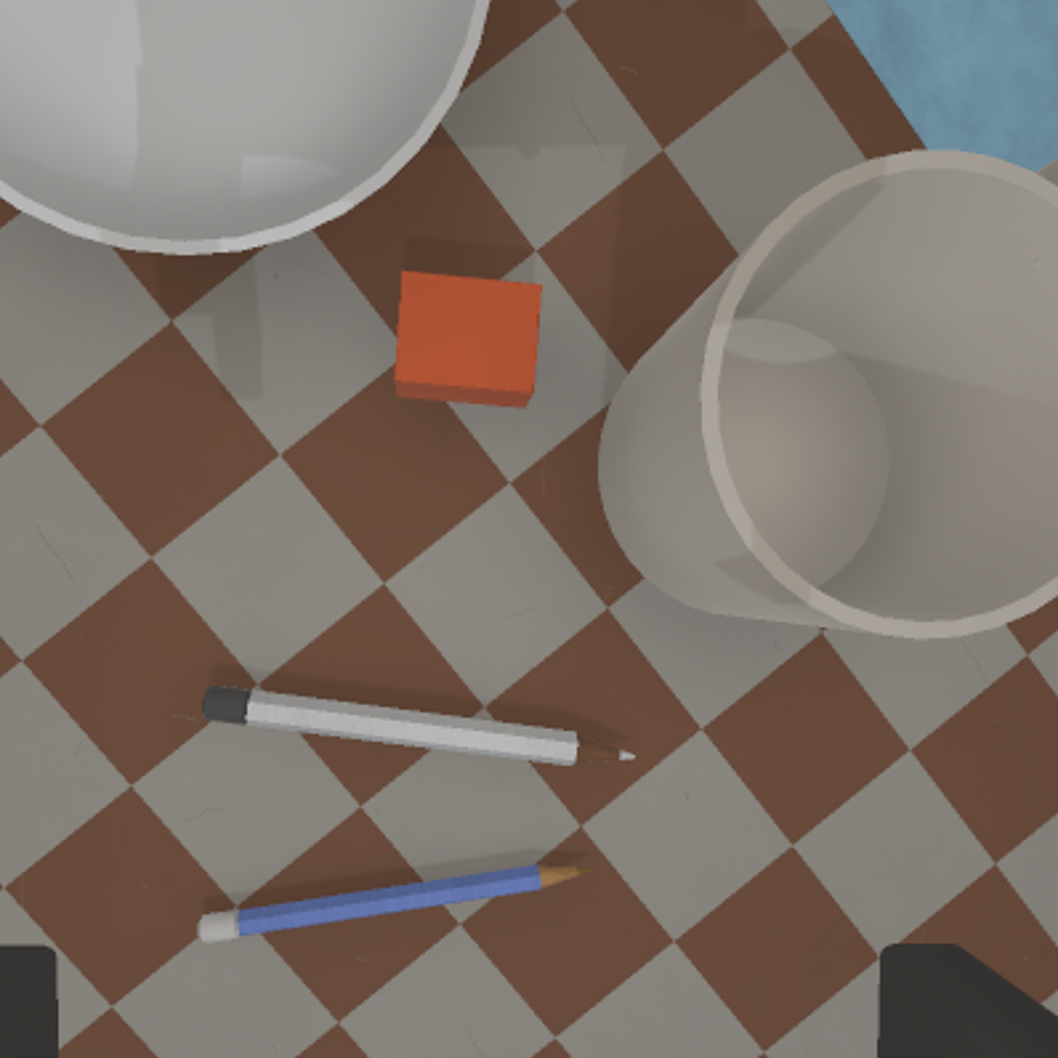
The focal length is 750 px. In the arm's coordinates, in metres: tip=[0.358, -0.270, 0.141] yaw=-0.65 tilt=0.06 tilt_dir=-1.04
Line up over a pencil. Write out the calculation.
Pencil: pixel (402, 727)
Where the gripper would land: (447, 756)
Error right in the image ≈ -0.012 m
Error up in the image ≈ 0.011 m
Image right, in the arm's axes = (cos(yaw), sin(yaw)) = (cos(-0.65), sin(-0.65)) = (0.796, -0.605)
Image up, in the arm's axes = (-sin(yaw), cos(yaw)) = (0.605, 0.796)
Move = error right · image right + error up · image up = -0.012 · (0.796, -0.605) + 0.011 · (0.605, 0.796) = (-0.003, 0.016) m
New position = tip + move = (0.358, -0.270) + (-0.003, 0.016) = (0.355, -0.254) m
Distance to move = √((-0.003)² + 0.016²) = 0.016 m
Lined up already (within 0.02 m)? 0.016 < 0.02, so yes
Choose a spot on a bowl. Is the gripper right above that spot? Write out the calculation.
Bowl: pixel (174, 54)
Where the gripper would land: (447, 756)
Error right in the image ≈ -0.069 m
Error up in the image ≈ 0.180 m
Image right, in the arm's axes = (cos(yaw), sin(yaw)) = (cos(-0.65), sin(-0.65)) = (0.796, -0.605)
Image up, in the arm's axes = (-sin(yaw), cos(yaw)) = (0.605, 0.796)
Move = error right · image right + error up · image up = -0.069 · (0.796, -0.605) + 0.180 · (0.605, 0.796) = (0.054, 0.185) m
New position = tip + move = (0.358, -0.270) + (0.054, 0.185) = (0.412, -0.085) m
Distance to move = √(0.054² + 0.185²) = 0.193 m
Lined up (within 0.02 m)? 0.193 ≥ 0.02, so no
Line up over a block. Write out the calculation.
Block: pixel (466, 338)
Where the gripper would land: (447, 756)
Error right in the image ≈ 0.004 m
Error up in the image ≈ 0.109 m
Image right, in the arm's axes = (cos(yaw), sin(yaw)) = (cos(-0.65), sin(-0.65)) = (0.796, -0.605)
Image up, in the arm's axes = (-sin(yaw), cos(yaw)) = (0.605, 0.796)
Move = error right · image right + error up · image up = 0.004 · (0.796, -0.605) + 0.109 · (0.605, 0.796) = (0.069, 0.084) m
New position = tip + move = (0.358, -0.270) + (0.069, 0.084) = (0.427, -0.186) m
Distance to move = √(0.069² + 0.084²) = 0.109 m
Lined up already (within 0.02 m)? 0.109 ≥ 0.02, so no
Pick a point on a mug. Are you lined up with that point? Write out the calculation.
Mug: pixel (897, 402)
Where the gripper would land: (447, 756)
Error right in the image ≈ 0.118 m
Error up in the image ≈ 0.096 m
Image right, in the arm's axes = (cos(yaw), sin(yaw)) = (cos(-0.65), sin(-0.65)) = (0.796, -0.605)
Image up, in the arm's axes = (-sin(yaw), cos(yaw)) = (0.605, 0.796)
Move = error right · image right + error up · image up = 0.118 · (0.796, -0.605) + 0.096 · (0.605, 0.796) = (0.152, 0.005) m
New position = tip + move = (0.358, -0.270) + (0.152, 0.005) = (0.510, -0.265) m
Distance to move = √(0.152² + 0.005²) = 0.152 m
Lined up (within 0.02 m)? 0.152 ≥ 0.02, so no
